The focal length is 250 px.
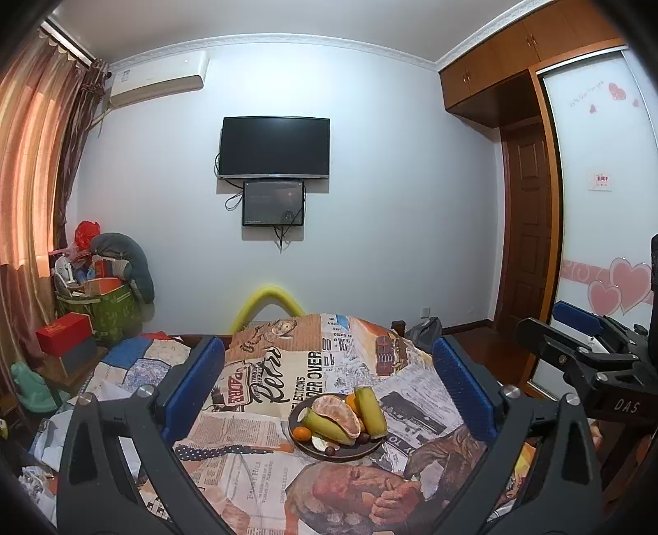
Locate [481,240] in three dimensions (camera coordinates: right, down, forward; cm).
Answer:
(142.3, -23.1, 206.3)

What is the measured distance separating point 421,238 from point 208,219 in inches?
62.34

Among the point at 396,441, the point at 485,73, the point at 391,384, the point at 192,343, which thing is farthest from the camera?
the point at 485,73

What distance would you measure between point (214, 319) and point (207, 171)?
1021 mm

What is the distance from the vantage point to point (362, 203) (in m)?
1.75

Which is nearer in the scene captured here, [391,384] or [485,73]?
[391,384]

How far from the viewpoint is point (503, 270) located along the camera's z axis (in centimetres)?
202.1

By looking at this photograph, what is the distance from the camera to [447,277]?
203.0cm

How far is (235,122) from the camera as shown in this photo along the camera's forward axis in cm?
139.3

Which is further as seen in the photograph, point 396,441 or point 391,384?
point 391,384

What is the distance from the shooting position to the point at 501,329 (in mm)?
2022

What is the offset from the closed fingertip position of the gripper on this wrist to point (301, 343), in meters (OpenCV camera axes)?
(-0.094, 0.222, 0.672)

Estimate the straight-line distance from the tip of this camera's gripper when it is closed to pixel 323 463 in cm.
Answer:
37.0

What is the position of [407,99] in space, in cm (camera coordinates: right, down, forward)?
(63.9, -137.2, 169.4)

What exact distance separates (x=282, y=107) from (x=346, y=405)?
1799 millimetres

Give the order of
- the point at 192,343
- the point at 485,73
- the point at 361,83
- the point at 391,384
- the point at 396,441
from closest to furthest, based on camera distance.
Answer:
the point at 396,441, the point at 391,384, the point at 192,343, the point at 485,73, the point at 361,83

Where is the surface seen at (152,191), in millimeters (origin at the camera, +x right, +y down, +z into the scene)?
(-1241, -521, 1399)

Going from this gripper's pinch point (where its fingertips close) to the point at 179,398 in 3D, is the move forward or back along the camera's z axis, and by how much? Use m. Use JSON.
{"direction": "back", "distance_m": 0.060}

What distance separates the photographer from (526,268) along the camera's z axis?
1754mm

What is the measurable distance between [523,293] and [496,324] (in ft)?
1.54

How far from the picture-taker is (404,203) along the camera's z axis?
5.986 feet

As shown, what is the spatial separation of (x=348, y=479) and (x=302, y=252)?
4.903ft

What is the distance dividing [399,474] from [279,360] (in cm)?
49.7

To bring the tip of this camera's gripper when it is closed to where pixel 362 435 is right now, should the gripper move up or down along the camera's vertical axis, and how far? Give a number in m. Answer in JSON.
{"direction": "down", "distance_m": 0.281}

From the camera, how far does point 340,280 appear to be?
1.80m

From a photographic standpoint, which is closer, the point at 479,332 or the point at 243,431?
the point at 243,431

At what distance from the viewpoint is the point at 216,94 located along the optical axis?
4.548ft
